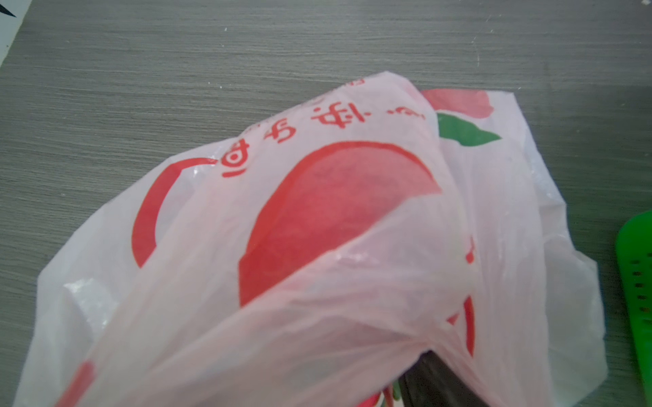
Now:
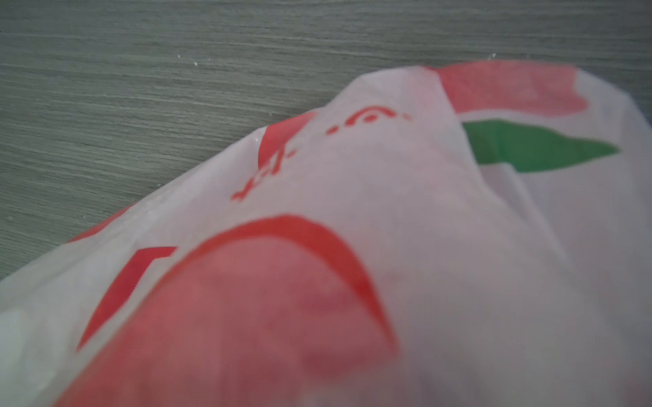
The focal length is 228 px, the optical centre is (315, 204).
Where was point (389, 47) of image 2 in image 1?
[342, 77]
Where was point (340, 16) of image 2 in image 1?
[313, 61]
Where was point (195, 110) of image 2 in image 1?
[219, 114]
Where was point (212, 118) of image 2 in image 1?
[232, 119]
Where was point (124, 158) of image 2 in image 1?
[165, 146]
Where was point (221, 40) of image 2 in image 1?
[238, 74]
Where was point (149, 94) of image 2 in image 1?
[186, 105]
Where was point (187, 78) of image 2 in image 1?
[215, 95]
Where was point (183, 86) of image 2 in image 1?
[211, 100]
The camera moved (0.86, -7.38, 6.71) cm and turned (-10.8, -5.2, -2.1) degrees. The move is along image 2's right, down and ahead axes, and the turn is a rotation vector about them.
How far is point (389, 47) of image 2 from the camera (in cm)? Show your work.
Match in image 1: (342, 77)
Lens distortion: small, but non-square pixels can throw off triangulation
Depth ≈ 13.7 cm
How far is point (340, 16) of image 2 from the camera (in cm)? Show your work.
Match in image 1: (313, 61)
Lens distortion: small, but non-square pixels can throw off triangulation
Depth ≈ 14.3 cm
